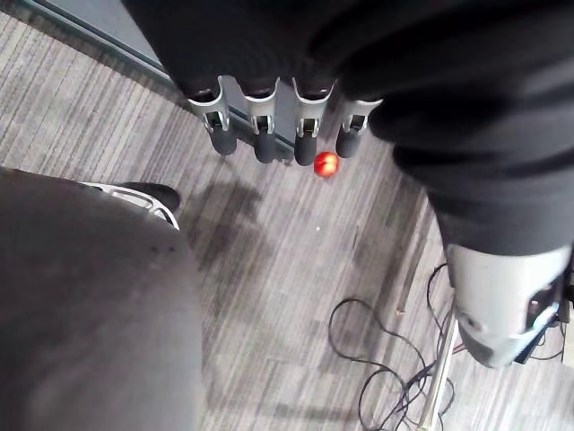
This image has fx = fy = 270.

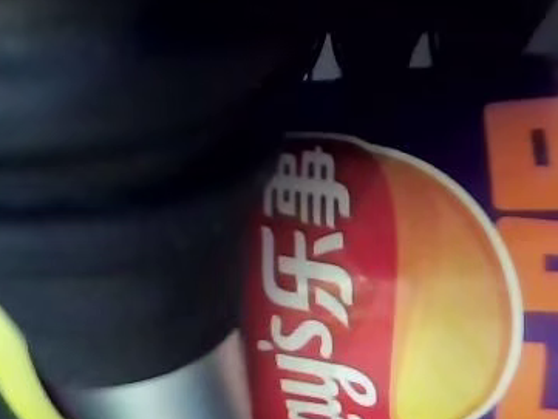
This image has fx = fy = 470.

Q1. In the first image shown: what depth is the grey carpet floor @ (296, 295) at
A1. Approx. 71.4 centimeters.

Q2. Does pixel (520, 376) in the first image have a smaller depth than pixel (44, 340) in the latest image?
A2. No.

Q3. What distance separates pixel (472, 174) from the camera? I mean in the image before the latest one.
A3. Approx. 6.4 centimeters.

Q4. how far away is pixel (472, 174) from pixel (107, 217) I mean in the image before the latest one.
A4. Approx. 15.8 centimeters.

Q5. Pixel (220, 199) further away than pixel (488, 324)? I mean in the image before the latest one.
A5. Yes.

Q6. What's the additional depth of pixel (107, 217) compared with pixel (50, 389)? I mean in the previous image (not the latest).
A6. Approx. 7.0 centimeters.

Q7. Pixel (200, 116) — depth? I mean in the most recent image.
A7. Approx. 5.2 centimeters.

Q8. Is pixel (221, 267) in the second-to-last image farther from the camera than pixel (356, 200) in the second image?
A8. Yes.

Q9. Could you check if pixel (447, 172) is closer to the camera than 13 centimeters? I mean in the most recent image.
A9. Yes.

